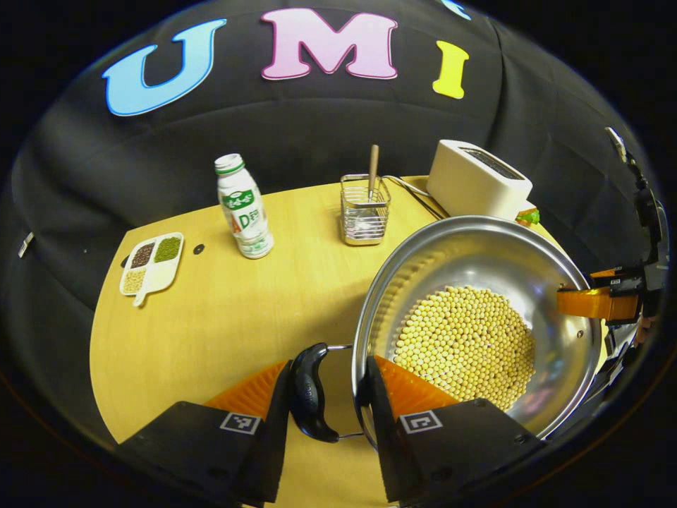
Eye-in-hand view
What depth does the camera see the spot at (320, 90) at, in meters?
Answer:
0.424
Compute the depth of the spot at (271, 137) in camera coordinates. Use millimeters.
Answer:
493
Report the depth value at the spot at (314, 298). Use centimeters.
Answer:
33.2
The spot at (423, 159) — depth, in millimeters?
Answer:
677
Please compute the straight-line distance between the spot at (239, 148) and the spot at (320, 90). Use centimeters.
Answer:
27.0
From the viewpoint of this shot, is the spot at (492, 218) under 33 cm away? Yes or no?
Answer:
yes
